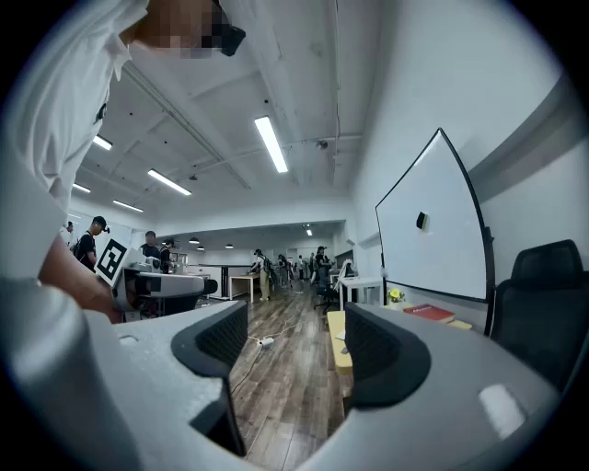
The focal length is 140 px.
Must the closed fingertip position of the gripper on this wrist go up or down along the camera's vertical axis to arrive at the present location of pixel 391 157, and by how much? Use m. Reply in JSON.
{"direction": "up", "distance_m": 0.956}

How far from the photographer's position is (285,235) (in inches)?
206.72

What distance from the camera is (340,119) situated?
5.860 ft

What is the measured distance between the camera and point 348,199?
3.68m

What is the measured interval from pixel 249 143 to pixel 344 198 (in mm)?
2760

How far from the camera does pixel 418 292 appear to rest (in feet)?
3.80

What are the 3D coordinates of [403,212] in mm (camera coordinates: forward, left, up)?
(1025, -963, 202)

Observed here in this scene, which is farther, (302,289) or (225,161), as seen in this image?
(302,289)

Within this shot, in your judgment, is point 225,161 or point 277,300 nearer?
point 225,161

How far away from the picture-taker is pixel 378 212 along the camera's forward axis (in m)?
1.56

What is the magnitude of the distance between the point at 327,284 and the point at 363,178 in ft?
8.22

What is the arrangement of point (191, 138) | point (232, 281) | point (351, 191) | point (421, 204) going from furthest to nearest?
1. point (232, 281)
2. point (351, 191)
3. point (191, 138)
4. point (421, 204)

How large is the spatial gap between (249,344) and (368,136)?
11.629ft

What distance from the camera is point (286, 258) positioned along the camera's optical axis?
5105mm

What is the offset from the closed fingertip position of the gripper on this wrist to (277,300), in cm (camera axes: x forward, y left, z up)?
(398.1, 46.5, -196.2)

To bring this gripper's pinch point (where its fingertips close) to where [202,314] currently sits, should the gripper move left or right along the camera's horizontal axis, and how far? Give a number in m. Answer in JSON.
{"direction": "left", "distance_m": 0.042}

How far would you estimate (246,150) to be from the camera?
2.80m

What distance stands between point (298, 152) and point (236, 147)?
1.39 meters

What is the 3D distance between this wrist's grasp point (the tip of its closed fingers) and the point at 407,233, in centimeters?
131.8

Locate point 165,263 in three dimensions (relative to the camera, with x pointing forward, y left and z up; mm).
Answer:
(3016, 3493, -776)

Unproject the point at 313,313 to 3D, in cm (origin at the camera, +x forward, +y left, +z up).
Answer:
(287.9, -46.1, -174.5)

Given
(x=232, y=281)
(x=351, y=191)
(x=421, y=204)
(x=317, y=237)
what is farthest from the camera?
(x=317, y=237)

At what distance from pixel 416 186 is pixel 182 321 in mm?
1286

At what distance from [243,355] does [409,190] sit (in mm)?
2392

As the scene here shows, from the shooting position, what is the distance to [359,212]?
2.91 metres

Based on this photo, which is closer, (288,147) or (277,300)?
(288,147)

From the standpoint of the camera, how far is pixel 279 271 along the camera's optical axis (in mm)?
5063
